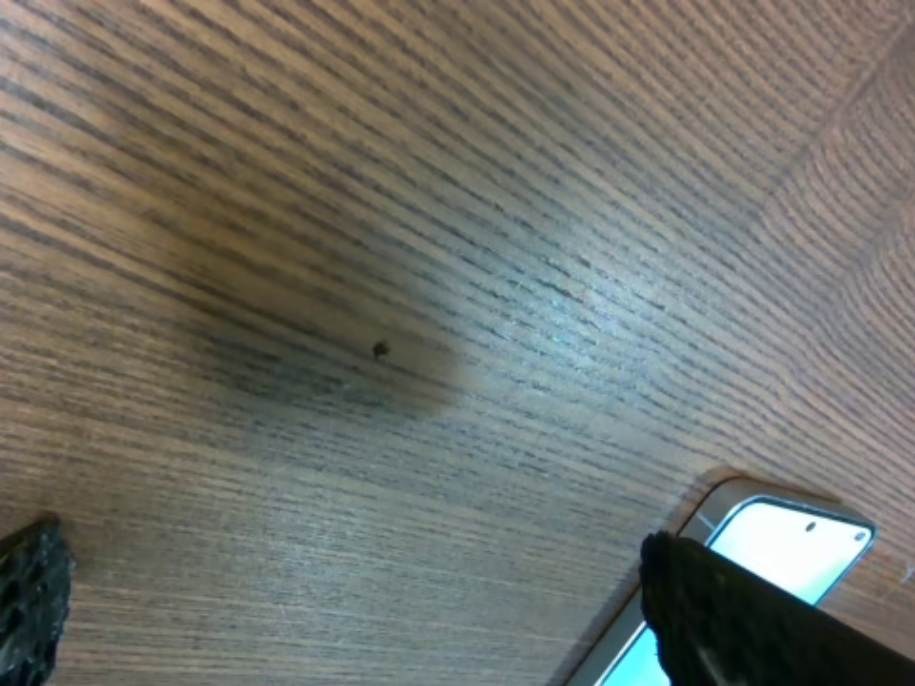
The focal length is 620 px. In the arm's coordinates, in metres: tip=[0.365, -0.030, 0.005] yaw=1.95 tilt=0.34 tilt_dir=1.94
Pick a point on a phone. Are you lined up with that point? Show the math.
Phone: at (790, 534)
Spot straight below the gripper: (328, 488)
Gap right in the image ≈ 0.123 m
Gap up in the image ≈ -0.043 m
Image right, in the arm's axes = (cos(yaw), sin(yaw)) = (cos(1.95), sin(1.95)) = (-0.370, 0.929)
Image up, in the arm's axes = (-sin(yaw), cos(yaw)) = (-0.929, -0.370)
Move = gap right × image right + gap up × image up = 0.123 × (-0.370, 0.929) + (-0.043) × (-0.929, -0.370) = (-0.006, 0.130) m
Target = tip + move = (0.365, -0.030) + (-0.006, 0.130) = (0.359, 0.100) m
Length of the move = √((-0.006)² + 0.130²) = 0.130 m
Lined up (within 0.02 m)? 0.130 ≥ 0.02, so no
